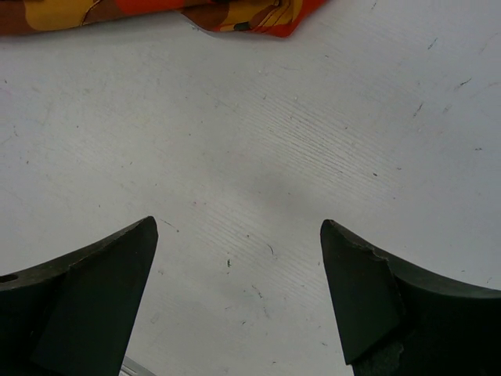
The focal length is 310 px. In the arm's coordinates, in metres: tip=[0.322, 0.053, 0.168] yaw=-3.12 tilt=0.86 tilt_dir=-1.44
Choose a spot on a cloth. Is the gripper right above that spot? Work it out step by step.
Cloth: pixel (277, 17)
Where the gripper would land: (263, 204)
Error right in the image: about 0.013 m
Error up in the image: about 0.174 m
Image right, in the arm's axes = (cos(yaw), sin(yaw)) = (cos(-3.12), sin(-3.12)) = (-1.000, -0.022)
Image up, in the arm's axes = (-sin(yaw), cos(yaw)) = (0.022, -1.000)
Move = error right * image right + error up * image up = 0.013 * (-1.000, -0.022) + 0.174 * (0.022, -1.000) = (-0.009, -0.174) m
Goal = tip + move = (0.322, 0.053) + (-0.009, -0.174) = (0.313, -0.121) m
Length of the move = sqrt((-0.009)^2 + (-0.174)^2) = 0.174 m
Lined up (within 0.02 m)? 0.174 >= 0.02, so no
